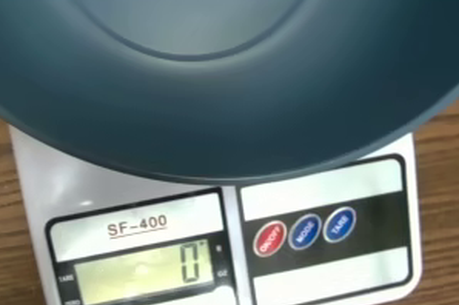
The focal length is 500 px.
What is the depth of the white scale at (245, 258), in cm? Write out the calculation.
Physical size: about 15.4 cm
Edges: (34, 245), (419, 245)
Size in pixels = 419 - 34 = 385 px
Depth = focal length * physical size / size in pixels = 500 * 15.4 / 385 = 20.0 cm
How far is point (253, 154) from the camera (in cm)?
12.5
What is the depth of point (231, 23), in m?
0.176
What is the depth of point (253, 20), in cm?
17.6
